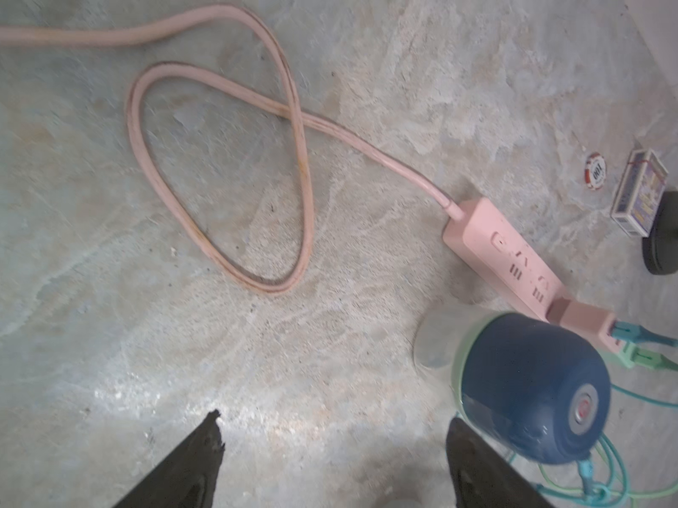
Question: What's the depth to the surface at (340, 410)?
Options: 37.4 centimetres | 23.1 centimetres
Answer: 23.1 centimetres

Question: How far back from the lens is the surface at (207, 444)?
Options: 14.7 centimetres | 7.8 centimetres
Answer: 7.8 centimetres

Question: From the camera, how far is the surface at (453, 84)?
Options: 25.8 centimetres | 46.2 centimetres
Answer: 25.8 centimetres

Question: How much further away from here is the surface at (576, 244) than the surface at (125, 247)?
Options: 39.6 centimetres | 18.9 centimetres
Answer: 18.9 centimetres

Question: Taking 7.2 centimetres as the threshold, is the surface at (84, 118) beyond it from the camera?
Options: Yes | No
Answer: Yes

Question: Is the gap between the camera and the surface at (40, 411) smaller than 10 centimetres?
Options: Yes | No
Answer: No

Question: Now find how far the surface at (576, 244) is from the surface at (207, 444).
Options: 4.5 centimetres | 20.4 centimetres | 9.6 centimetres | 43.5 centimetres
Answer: 43.5 centimetres

